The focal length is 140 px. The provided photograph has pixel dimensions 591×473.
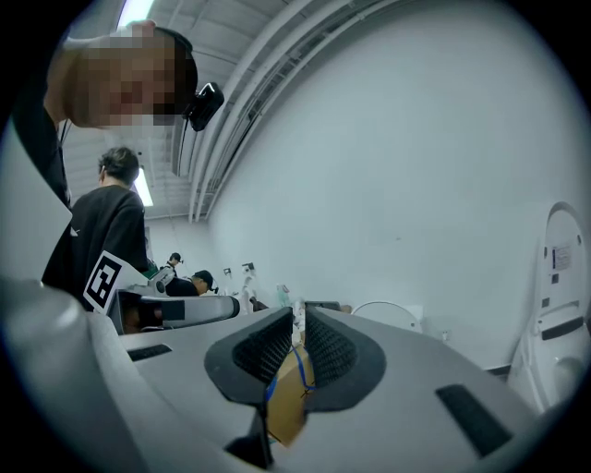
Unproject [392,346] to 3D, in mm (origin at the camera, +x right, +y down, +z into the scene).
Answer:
(47, 54, 50)

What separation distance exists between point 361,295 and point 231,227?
220.9cm

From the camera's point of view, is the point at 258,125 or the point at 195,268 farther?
the point at 195,268

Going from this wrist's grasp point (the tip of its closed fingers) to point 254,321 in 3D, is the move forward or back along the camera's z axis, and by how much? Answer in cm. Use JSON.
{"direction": "back", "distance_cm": 2.2}

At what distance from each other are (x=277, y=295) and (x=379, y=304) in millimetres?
785

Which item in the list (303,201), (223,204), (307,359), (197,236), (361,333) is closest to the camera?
(361,333)

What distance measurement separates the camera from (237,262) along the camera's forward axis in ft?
7.61

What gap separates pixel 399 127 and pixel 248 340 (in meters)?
0.97

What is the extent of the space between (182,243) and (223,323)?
14.283 ft

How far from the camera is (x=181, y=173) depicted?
174.1cm

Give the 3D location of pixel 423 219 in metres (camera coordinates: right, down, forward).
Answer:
(0.619, -0.091, 0.547)

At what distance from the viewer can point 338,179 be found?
84.8cm

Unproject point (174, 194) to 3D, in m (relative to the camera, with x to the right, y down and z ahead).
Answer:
(-2.761, -0.975, 2.464)

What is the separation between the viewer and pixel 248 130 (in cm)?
136.6

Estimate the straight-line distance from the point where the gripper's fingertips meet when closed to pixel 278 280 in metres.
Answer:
1.47

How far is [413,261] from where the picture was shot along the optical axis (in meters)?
0.60

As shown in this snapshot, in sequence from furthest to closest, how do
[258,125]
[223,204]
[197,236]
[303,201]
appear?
[197,236] → [223,204] → [258,125] → [303,201]

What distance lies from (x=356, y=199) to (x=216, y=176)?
237.3cm

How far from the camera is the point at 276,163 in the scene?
124.6 cm

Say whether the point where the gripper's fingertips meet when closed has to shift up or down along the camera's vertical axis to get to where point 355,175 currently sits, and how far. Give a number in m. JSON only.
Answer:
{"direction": "up", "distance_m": 0.431}

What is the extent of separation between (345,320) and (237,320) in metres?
0.07

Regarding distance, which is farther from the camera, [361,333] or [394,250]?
[394,250]

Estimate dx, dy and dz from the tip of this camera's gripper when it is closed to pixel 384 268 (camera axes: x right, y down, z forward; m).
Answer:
(0.509, 0.122, 0.614)

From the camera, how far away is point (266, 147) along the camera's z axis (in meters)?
1.32

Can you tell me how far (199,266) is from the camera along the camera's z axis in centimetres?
323.3

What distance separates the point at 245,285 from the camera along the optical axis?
4.902 ft

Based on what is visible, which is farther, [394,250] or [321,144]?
[321,144]
